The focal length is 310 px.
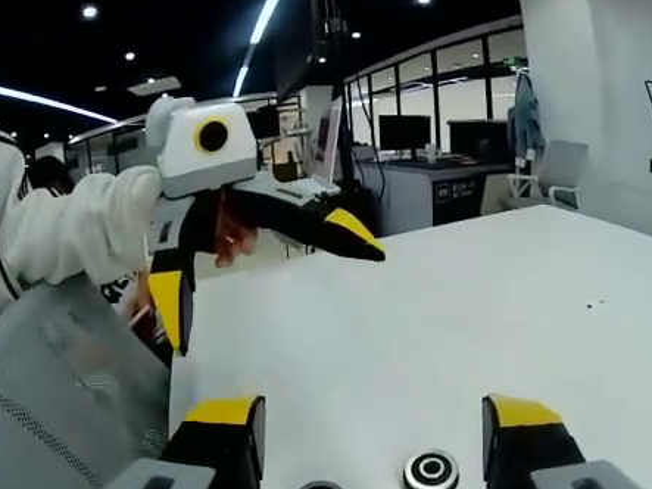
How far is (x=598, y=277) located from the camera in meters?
0.411

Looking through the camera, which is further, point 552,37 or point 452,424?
point 552,37

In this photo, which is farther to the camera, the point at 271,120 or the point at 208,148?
the point at 271,120

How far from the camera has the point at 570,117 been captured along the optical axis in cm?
165.3

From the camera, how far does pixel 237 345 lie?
39.7 centimetres

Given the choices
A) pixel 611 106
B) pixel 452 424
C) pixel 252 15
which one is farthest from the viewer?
pixel 252 15

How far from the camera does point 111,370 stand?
26.8 cm

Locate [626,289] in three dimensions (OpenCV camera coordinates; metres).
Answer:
(0.522, 0.076, 0.352)

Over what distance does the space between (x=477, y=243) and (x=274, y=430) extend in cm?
57.5

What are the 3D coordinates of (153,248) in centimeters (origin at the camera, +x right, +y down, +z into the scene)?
(-11.3, 0.2, 18.2)

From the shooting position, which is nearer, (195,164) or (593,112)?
(195,164)

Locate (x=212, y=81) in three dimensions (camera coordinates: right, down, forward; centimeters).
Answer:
(-211.3, -289.9, 480.8)

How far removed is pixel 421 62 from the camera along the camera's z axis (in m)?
3.928

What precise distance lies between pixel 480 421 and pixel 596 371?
16.4 cm

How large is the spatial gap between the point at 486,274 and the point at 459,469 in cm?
38.4

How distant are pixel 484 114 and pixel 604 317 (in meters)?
3.676

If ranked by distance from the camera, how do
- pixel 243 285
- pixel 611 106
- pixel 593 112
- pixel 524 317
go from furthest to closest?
pixel 593 112
pixel 611 106
pixel 243 285
pixel 524 317

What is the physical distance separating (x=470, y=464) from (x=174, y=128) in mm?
341

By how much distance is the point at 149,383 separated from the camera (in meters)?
0.311

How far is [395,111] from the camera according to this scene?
476.7cm

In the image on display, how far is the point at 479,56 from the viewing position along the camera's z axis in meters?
2.993

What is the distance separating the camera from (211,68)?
14.149 feet

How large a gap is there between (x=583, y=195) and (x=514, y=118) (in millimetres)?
800
